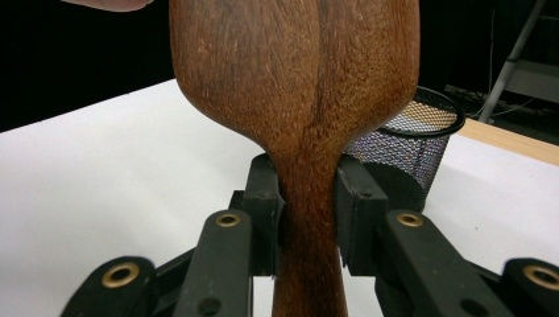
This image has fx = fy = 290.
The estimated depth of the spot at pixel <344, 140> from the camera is 3.5 inches.
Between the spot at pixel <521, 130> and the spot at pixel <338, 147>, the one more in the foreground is the spot at pixel <338, 147>.
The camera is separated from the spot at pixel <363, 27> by 3.3 inches.
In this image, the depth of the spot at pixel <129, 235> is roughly 9.7 inches.
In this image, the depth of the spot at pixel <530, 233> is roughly 9.5 inches.
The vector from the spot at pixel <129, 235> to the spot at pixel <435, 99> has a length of 11.2 inches.
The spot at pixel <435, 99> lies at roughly 9.3 inches from the camera.
